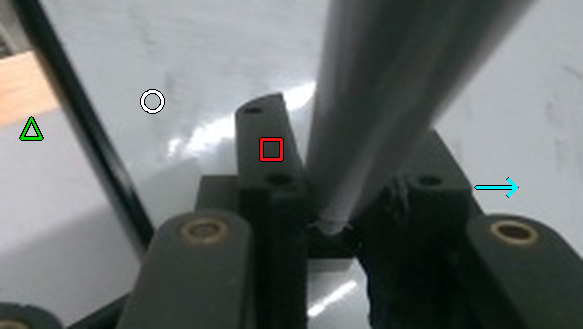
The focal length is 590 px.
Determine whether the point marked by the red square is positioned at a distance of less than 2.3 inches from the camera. nope
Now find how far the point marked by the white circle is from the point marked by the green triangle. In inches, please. 8.2 inches
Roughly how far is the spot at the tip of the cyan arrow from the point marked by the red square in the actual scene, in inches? 3.5 inches
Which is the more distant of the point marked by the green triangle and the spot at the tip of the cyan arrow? the point marked by the green triangle
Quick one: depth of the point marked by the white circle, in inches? 4.6 inches
